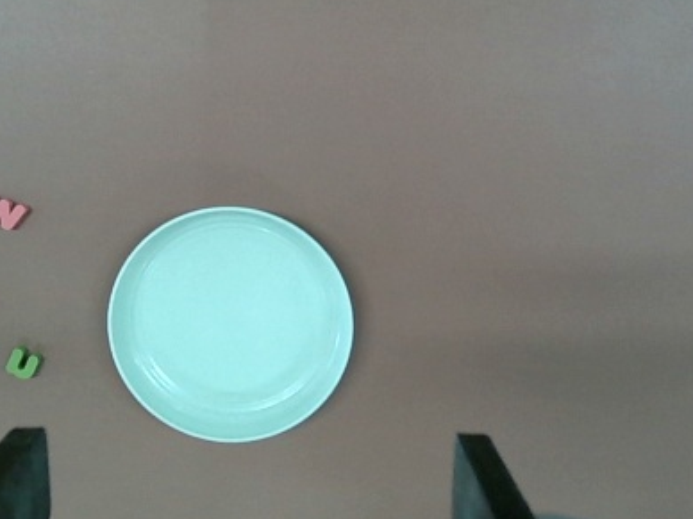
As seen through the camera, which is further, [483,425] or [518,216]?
[483,425]

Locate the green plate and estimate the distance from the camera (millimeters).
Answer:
[231,323], 581 millimeters

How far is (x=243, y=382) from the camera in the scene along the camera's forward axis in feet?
1.947

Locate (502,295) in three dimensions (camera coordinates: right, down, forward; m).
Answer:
(0.129, 0.029, 0.589)

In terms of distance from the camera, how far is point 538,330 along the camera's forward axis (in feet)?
1.958

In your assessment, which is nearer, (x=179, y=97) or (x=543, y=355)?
(x=179, y=97)

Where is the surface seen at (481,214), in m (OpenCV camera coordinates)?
(0.110, -0.037, 0.574)

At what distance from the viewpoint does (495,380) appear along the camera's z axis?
1.984 feet

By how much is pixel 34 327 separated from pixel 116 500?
0.171 meters

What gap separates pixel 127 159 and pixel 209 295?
131mm

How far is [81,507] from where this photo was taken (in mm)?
617

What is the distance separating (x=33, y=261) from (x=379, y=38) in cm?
34.2

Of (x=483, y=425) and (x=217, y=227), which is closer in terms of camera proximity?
(x=217, y=227)

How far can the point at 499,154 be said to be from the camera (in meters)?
0.564

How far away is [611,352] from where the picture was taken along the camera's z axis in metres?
0.603

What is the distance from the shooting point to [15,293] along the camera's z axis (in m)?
0.573

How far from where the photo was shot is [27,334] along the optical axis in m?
0.581

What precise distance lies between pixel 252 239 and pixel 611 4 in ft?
1.123
